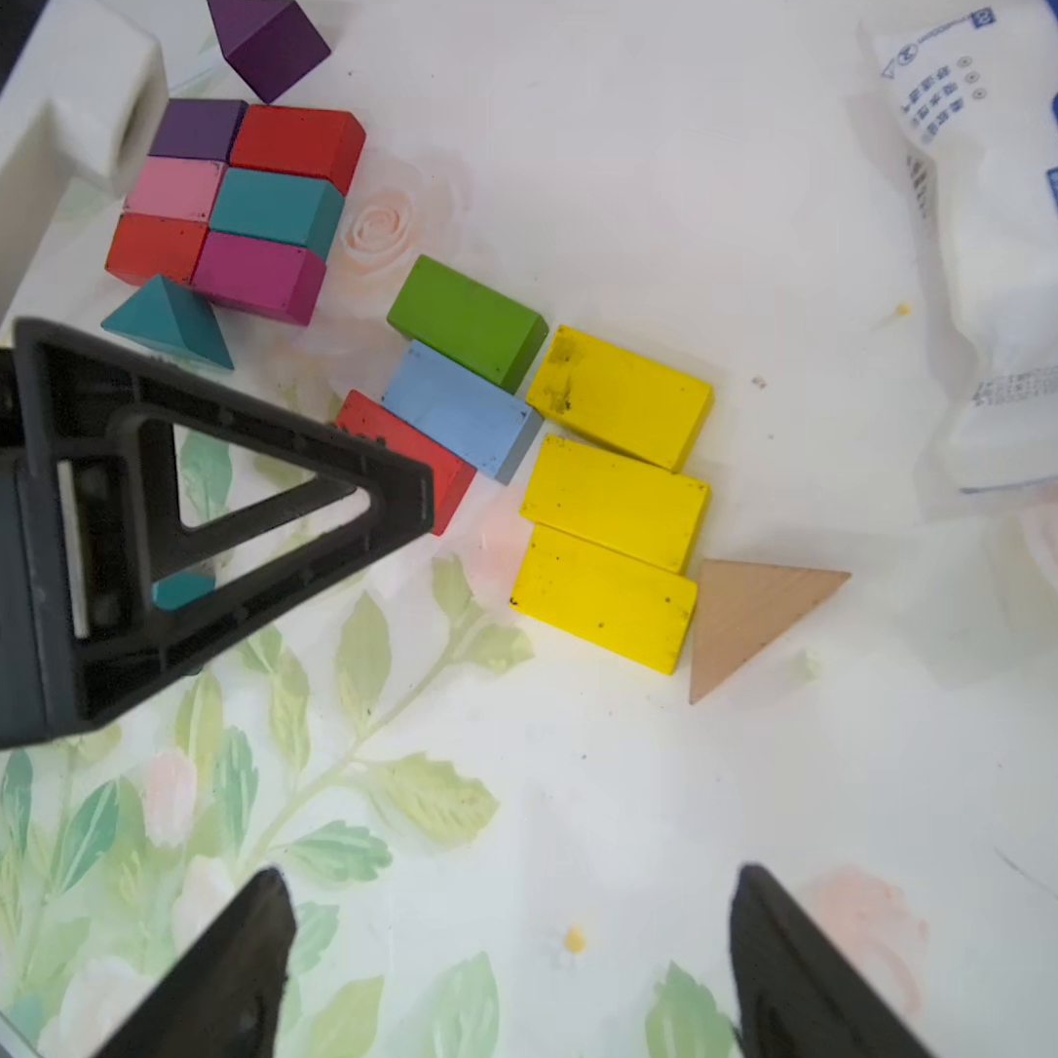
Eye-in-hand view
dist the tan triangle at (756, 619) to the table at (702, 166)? ~16.0 cm
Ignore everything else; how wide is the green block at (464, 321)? ~3.0 cm
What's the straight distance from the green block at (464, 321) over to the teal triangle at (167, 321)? ~14.1 cm
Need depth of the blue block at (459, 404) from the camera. ~25.2 cm
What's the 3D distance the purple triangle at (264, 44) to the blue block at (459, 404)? ~19.6 cm
